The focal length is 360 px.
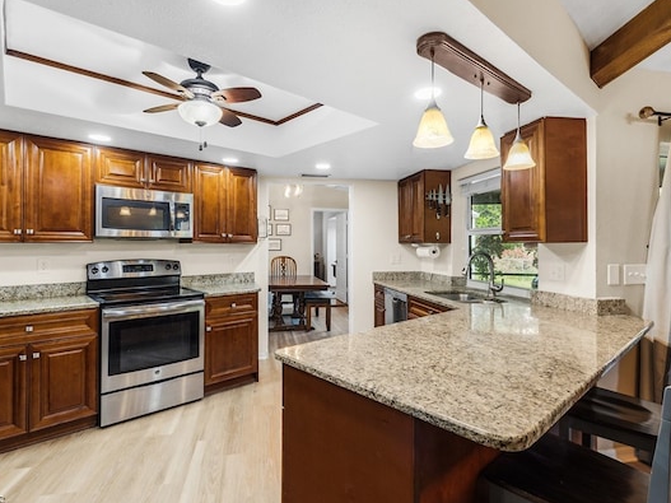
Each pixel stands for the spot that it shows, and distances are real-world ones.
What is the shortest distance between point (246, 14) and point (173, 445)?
2511 millimetres

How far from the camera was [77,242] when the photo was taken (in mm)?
2792

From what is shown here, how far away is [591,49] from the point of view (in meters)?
2.07

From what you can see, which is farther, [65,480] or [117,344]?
[117,344]

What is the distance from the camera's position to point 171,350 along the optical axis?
2.88 meters

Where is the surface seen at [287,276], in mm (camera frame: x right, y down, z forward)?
(-905, 470, 6651)

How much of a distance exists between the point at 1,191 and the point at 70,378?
137 centimetres

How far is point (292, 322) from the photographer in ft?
19.3

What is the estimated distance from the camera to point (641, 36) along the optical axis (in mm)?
1769

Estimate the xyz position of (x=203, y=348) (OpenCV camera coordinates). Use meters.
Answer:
(-1.13, 0.83, 3.05)

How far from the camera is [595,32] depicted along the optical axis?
1.95m

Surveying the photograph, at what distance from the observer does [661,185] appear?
227cm

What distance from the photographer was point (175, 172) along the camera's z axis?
3185 millimetres

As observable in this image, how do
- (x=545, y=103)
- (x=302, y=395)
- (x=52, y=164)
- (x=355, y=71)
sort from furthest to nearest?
(x=52, y=164) > (x=545, y=103) > (x=355, y=71) > (x=302, y=395)

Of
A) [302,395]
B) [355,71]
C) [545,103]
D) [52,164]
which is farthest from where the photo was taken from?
[52,164]

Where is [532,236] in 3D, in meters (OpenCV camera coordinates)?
(1.19, -0.09, 2.21)

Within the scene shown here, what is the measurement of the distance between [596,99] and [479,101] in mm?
721

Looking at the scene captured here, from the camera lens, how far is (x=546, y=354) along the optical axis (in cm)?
137

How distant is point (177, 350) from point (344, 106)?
2.29 meters

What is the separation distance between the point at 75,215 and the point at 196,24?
2.13m

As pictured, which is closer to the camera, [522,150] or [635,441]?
[635,441]

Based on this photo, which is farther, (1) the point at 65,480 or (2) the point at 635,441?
(1) the point at 65,480

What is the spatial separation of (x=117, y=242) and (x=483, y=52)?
3081mm
